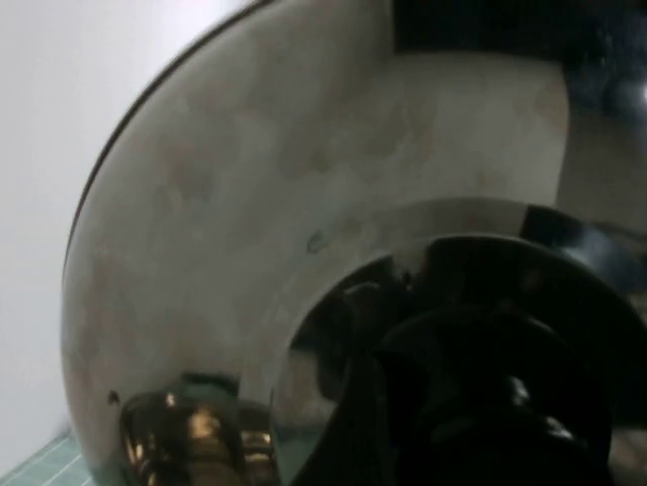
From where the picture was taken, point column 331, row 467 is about 8 cm away.
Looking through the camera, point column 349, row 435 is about 8 cm away.
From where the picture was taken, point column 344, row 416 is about 9 cm away.
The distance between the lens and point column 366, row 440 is 8 cm.
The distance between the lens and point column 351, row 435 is 8 cm.
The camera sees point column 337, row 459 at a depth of 8 cm.
